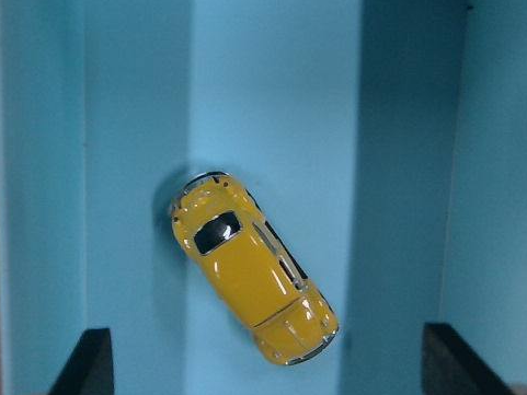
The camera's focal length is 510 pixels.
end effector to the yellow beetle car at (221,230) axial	10.9 centimetres
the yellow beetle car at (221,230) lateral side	left
